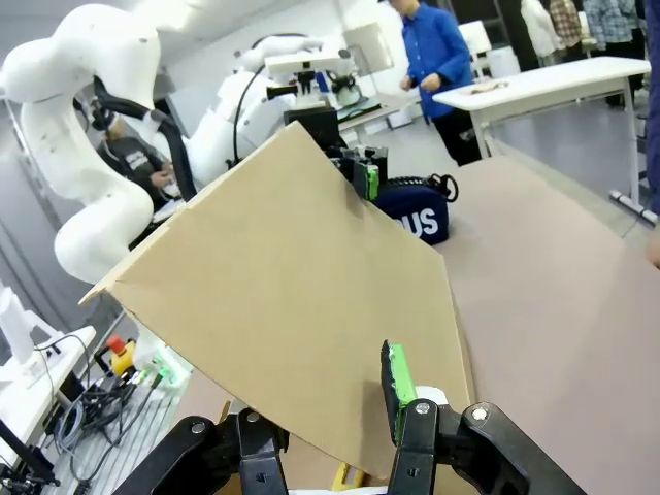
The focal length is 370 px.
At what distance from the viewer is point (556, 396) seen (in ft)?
0.83

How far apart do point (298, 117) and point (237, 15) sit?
16.604ft

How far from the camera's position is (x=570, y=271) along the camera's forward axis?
0.37m

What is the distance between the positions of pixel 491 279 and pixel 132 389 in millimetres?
667

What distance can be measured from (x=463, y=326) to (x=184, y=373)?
1.845ft

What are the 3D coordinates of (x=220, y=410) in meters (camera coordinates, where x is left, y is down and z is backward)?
(0.128, 0.179, -0.398)

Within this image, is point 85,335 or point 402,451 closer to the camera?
point 402,451

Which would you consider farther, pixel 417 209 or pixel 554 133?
pixel 554 133

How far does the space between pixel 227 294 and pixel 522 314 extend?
332 millimetres

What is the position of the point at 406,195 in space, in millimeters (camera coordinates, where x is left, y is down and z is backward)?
(-107, -85, -512)

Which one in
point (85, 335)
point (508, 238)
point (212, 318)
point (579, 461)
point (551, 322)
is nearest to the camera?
point (212, 318)

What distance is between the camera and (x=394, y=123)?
5.32m

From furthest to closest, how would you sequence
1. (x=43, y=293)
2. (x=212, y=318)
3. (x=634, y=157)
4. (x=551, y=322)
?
(x=43, y=293), (x=634, y=157), (x=551, y=322), (x=212, y=318)

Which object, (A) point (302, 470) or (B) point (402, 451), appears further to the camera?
(A) point (302, 470)

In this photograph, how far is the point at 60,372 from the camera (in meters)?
0.71

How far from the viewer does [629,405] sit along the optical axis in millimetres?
208

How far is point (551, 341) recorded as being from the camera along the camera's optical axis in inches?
11.92

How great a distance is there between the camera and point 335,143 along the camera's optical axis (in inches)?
15.10

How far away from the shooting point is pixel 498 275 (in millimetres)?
417

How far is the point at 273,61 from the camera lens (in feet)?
1.14

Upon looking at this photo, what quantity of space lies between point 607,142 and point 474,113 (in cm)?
204.7

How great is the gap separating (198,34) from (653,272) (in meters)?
5.36

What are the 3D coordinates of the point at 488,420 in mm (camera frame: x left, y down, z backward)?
(-44, 45, -91)
